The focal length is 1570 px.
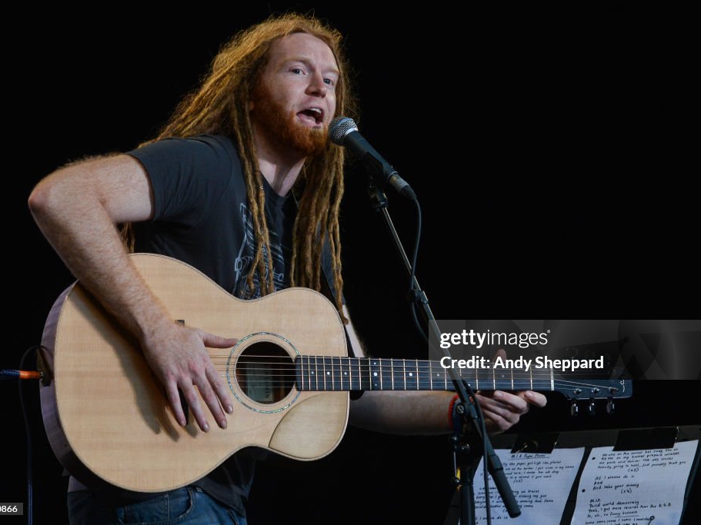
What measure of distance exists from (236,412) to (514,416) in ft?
3.86

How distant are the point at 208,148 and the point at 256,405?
0.84 meters

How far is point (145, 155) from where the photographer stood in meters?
4.29

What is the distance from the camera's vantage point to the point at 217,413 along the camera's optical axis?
4098mm

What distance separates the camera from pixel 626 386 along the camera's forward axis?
17.3ft

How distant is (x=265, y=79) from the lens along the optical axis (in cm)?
554

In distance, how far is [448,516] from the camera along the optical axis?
15.7 ft

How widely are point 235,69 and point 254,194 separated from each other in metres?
0.87

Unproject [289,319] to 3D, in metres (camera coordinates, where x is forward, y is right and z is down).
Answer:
(4.66, -0.18, 0.17)

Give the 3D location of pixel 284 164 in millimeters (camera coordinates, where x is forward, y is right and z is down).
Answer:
(5375, -226, -337)

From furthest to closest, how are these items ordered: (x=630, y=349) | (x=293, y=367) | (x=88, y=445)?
(x=630, y=349) → (x=293, y=367) → (x=88, y=445)

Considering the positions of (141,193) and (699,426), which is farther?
(699,426)

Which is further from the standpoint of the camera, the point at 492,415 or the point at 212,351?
the point at 492,415

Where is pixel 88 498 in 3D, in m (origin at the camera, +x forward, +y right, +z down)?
(4.00, -0.67, 0.60)

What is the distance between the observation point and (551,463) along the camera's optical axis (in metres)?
5.00

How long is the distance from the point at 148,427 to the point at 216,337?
0.38m

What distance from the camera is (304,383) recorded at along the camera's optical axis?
460 centimetres

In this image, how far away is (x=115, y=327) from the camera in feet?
13.1

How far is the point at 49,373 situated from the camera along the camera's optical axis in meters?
3.76

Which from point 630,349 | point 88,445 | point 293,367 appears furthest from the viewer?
point 630,349

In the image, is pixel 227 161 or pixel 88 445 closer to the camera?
pixel 88 445

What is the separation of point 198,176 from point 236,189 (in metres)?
0.36

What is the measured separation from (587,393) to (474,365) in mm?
415
